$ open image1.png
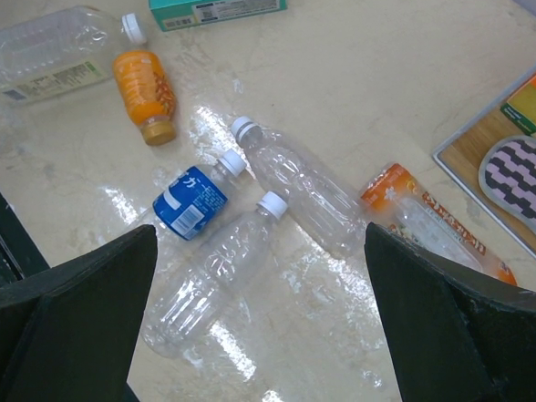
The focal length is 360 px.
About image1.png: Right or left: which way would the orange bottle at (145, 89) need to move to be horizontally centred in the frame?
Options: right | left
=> right
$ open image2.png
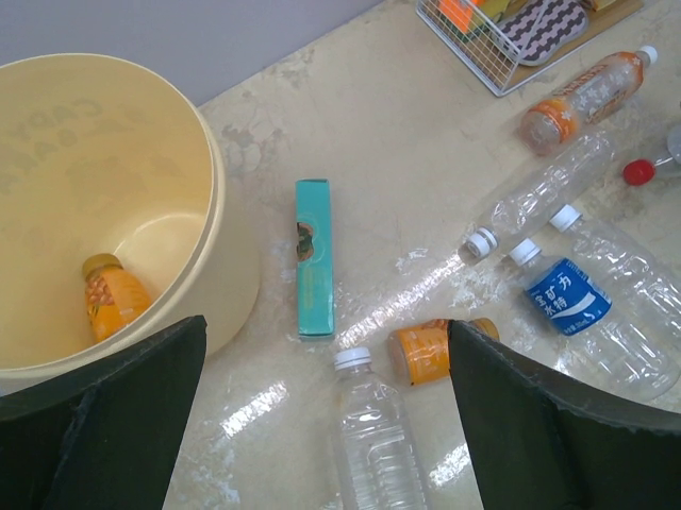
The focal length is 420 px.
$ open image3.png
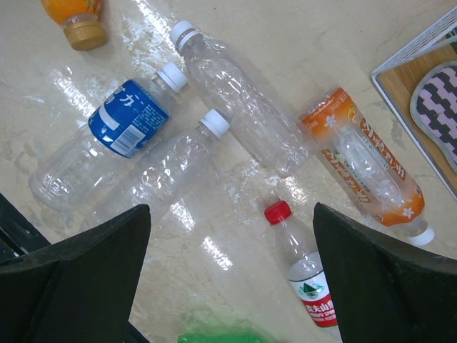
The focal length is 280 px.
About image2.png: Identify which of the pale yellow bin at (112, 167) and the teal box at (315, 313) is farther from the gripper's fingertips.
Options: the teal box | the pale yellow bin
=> the pale yellow bin
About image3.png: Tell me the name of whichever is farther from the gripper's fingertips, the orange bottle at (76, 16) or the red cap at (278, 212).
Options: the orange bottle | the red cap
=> the orange bottle
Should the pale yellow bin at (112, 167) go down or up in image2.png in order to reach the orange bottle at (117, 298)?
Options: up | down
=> down
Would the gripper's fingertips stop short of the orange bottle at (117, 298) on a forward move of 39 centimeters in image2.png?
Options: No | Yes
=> No
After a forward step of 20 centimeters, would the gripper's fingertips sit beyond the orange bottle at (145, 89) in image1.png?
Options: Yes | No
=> No
